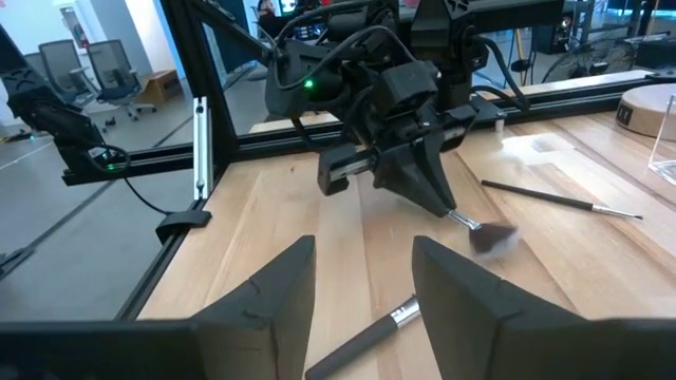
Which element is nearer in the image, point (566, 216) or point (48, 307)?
point (566, 216)

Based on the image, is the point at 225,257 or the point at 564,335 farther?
the point at 225,257

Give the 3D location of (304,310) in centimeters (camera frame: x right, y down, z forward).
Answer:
(-0.7, 2.9, 8.3)

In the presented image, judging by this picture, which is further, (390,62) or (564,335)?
(390,62)

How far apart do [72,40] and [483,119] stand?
4.590m

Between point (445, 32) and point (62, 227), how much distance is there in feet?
8.562

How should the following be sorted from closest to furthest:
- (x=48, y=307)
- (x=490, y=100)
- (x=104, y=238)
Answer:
(x=490, y=100) → (x=48, y=307) → (x=104, y=238)

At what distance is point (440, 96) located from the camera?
0.506m

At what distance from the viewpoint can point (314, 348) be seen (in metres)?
0.235

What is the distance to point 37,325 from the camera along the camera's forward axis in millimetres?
34

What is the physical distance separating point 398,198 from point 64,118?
50.3cm

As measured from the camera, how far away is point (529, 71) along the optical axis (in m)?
1.107

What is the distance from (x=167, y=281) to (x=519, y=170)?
15.54 inches

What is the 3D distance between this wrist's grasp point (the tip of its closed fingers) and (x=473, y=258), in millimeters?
210

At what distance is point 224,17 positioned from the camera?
44.4cm

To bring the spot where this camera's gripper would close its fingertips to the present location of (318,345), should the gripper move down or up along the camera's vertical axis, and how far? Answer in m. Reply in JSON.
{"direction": "down", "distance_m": 0.088}

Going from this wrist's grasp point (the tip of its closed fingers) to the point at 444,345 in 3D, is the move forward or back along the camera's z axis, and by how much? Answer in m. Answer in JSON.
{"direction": "back", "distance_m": 0.025}

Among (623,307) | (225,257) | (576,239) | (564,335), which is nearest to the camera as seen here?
(564,335)

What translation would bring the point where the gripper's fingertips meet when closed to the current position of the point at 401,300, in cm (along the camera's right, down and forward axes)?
(4.0, 6.4, 15.1)

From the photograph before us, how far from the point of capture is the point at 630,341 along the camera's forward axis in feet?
0.125

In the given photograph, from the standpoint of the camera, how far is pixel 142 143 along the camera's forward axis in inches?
132.67

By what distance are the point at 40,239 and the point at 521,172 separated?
2630 millimetres

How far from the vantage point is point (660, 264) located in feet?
0.830

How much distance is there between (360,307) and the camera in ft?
0.853

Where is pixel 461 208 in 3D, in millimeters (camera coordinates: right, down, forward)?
(129, 17, 350)

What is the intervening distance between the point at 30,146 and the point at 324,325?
5.268 meters

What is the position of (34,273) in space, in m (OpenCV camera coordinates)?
(-1.579, 0.430, 1.783)
